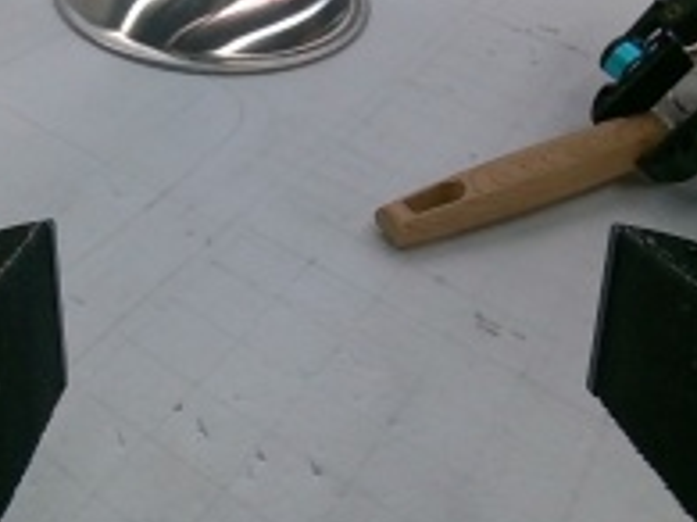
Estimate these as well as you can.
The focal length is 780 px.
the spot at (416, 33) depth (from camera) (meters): 0.37
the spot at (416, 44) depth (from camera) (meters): 0.36
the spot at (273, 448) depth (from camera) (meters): 0.20
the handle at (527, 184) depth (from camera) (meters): 0.27
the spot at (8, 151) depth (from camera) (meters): 0.26
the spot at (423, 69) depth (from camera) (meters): 0.34
